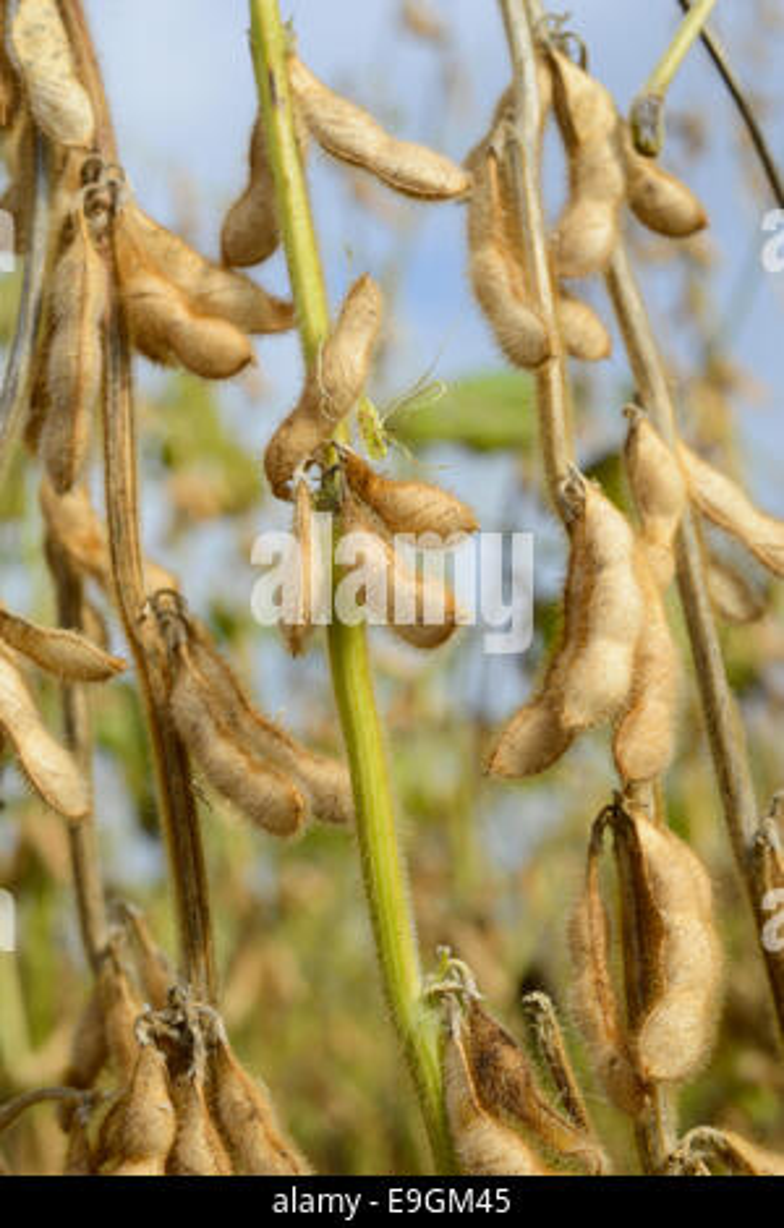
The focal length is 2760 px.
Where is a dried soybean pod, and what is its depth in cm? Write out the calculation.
Location: (599, 991)
Endpoints: (594, 824), (623, 1111)
Apparent span = sqrt((623 - 594)**2 + (1111 - 824)**2) = 288 px
Actual span ~ 4.7 cm
Distance = focal length * actual span / apparent span = 2760 * 4.7 / 288 = 45.0 cm
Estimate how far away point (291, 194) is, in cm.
45.0
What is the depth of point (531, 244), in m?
0.473
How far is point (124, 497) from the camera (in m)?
0.470
